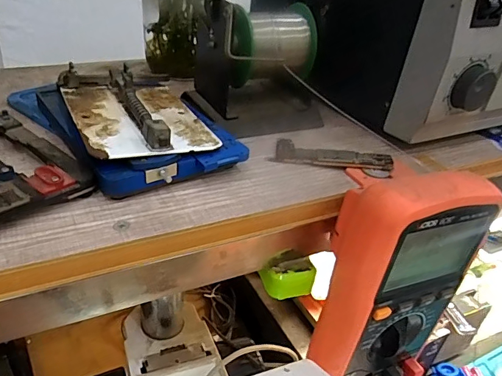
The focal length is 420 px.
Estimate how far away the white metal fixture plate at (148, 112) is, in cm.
27.5
